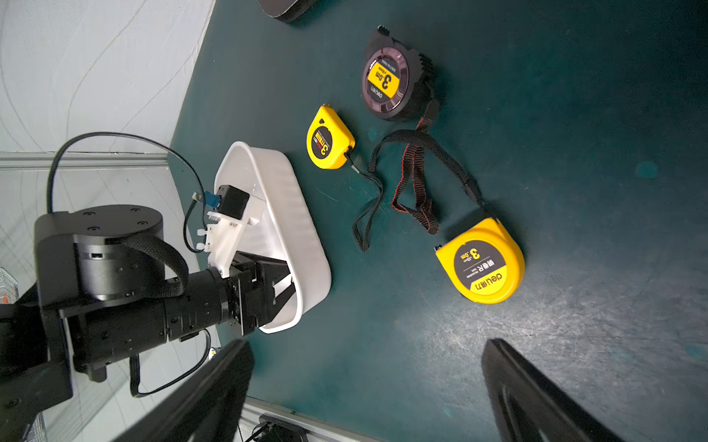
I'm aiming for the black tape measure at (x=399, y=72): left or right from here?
right

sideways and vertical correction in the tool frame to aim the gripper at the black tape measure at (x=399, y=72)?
right: 1.2 inches, then up: 3.7 inches

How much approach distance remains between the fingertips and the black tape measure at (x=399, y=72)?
6.6 inches

